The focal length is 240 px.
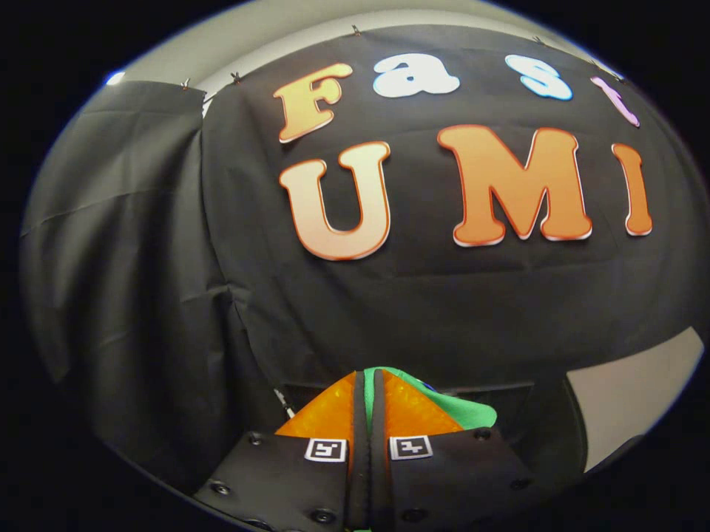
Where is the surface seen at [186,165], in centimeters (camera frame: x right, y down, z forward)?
(-67.2, -45.4, 66.6)

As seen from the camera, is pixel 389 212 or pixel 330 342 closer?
pixel 389 212

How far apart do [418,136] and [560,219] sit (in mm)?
428

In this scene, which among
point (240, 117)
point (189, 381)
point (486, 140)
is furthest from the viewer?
point (240, 117)

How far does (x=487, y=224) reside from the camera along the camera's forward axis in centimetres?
48.6

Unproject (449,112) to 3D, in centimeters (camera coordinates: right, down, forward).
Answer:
(23.0, -45.0, 44.2)

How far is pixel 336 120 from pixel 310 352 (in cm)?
86.0

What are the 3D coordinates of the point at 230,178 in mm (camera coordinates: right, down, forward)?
(-445, -354, 703)

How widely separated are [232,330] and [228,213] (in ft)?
1.49

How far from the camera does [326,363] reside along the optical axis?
0.77m

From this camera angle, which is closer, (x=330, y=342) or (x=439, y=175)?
(x=439, y=175)

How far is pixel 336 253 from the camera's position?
643 millimetres

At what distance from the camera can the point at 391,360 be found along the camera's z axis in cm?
67.0

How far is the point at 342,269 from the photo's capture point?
65.3 cm

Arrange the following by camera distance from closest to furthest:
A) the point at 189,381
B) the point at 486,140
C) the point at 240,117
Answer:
the point at 486,140 → the point at 189,381 → the point at 240,117

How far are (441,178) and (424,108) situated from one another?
0.772 ft

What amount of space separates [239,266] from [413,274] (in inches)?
21.69

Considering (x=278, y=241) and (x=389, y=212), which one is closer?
(x=389, y=212)

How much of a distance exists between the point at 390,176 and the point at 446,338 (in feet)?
1.68

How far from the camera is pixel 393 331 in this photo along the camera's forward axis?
0.64 metres

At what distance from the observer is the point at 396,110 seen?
0.49 m

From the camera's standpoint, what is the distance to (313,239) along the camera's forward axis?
2.156 ft

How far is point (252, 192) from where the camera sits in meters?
0.70
